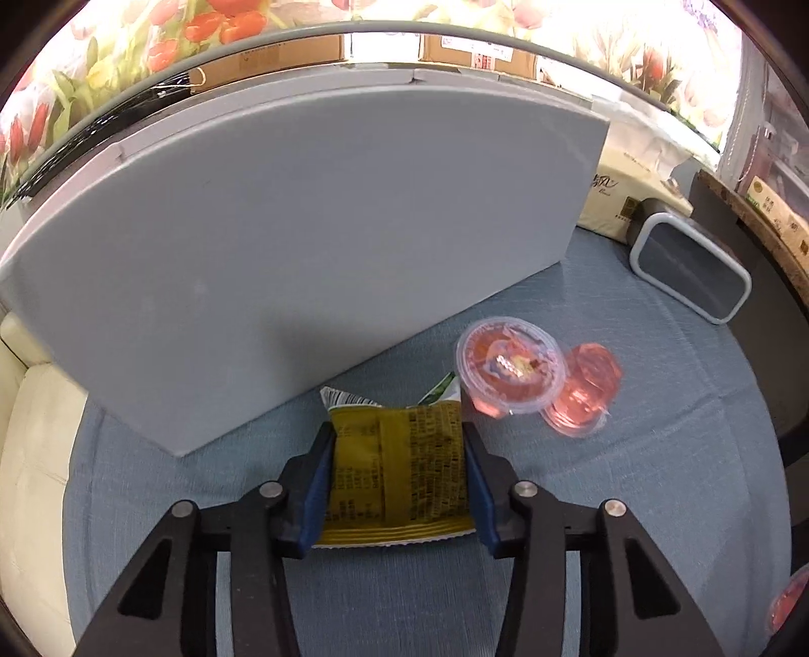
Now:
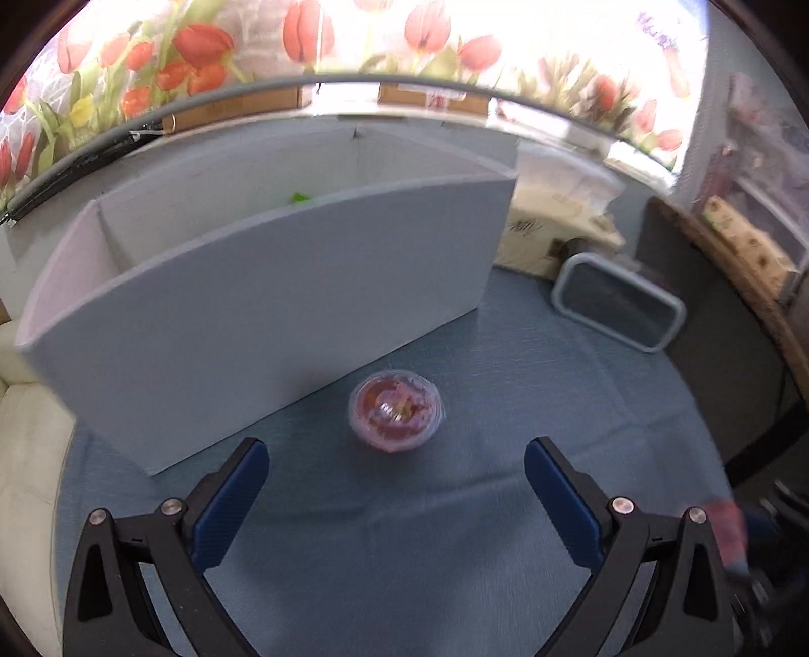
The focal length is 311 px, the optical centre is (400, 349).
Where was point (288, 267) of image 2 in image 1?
[398, 163]
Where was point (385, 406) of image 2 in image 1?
[501, 358]
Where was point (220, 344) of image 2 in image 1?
[291, 266]
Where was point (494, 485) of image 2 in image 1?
[605, 457]
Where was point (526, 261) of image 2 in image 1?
[602, 218]
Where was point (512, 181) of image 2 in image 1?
[606, 122]
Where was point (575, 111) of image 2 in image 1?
[627, 78]
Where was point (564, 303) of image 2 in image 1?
[641, 266]
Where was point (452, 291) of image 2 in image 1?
[546, 237]
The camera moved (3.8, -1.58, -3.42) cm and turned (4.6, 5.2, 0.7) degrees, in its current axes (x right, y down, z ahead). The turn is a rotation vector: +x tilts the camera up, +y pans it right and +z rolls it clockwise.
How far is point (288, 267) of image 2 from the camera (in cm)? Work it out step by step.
Match in image 1: (398, 163)
Lens distortion: too large to triangulate
Depth by eye ≈ 12.2 cm
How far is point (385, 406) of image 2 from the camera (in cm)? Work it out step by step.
Match in image 1: (501, 358)
Lens distortion: small
With the camera's turn undone = (501, 358) rotated by (-4.6, -5.2, -0.7) degrees = (471, 382)
Disparity in x = 471 - 385 = 86 px
Pixels from centre = 471 - 400 = 71 px
Depth = (focal length · move right - pixels from centre · move ahead) / disparity = (311 · 3.8 - 71 · (-3.42)) / 86 = (1181.8 - (-242.82)) / 86 = 1424.62 / 86 = 16.6 cm
